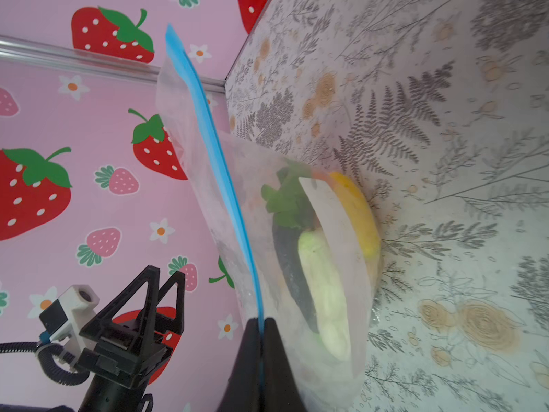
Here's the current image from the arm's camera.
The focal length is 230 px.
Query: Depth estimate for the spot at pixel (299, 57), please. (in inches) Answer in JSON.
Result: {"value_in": 15.6}
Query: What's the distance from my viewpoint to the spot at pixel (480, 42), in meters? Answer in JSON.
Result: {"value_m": 0.202}
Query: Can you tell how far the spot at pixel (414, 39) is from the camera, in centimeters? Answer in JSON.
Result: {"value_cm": 24.4}
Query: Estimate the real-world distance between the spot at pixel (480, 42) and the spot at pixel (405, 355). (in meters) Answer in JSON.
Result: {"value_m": 0.304}
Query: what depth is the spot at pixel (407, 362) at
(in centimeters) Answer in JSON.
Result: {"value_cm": 27.8}
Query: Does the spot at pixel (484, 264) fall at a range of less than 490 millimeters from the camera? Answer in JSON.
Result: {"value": true}
